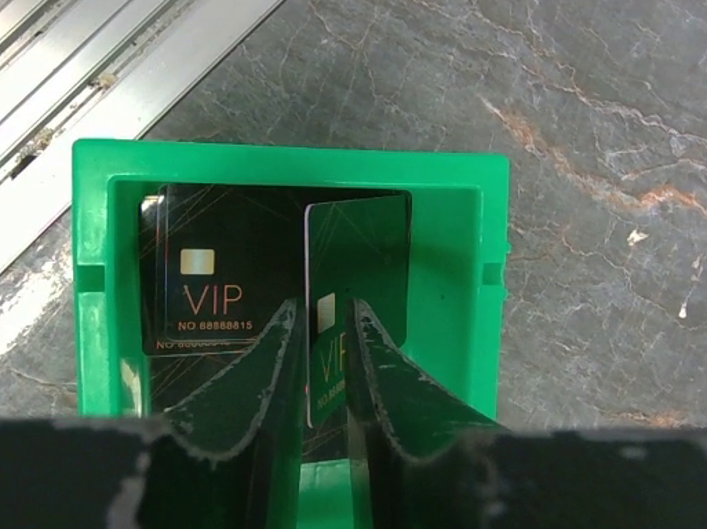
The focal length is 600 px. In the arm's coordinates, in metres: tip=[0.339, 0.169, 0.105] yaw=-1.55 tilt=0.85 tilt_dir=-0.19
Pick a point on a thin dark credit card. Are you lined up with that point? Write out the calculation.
Thin dark credit card: pixel (359, 227)
Spot straight below the gripper: (288, 285)
Gap right in the picture ≈ 0.021 m
Gap up in the picture ≈ 0.020 m
Picture right, in the arm's axes = (cos(yaw), sin(yaw)) = (cos(-1.55), sin(-1.55)) = (0.021, -1.000)
Picture up, in the arm's axes = (-sin(yaw), cos(yaw)) = (1.000, 0.021)
Move = gap right · picture right + gap up · picture up = 0.021 · (0.021, -1.000) + 0.020 · (1.000, 0.021) = (0.020, -0.021) m
New position = tip + move = (0.339, 0.169) + (0.020, -0.021) = (0.359, 0.148) m
Length of the move = √(0.020² + (-0.021)²) = 0.029 m
Lined up (within 0.02 m)? 0.029 ≥ 0.02, so no
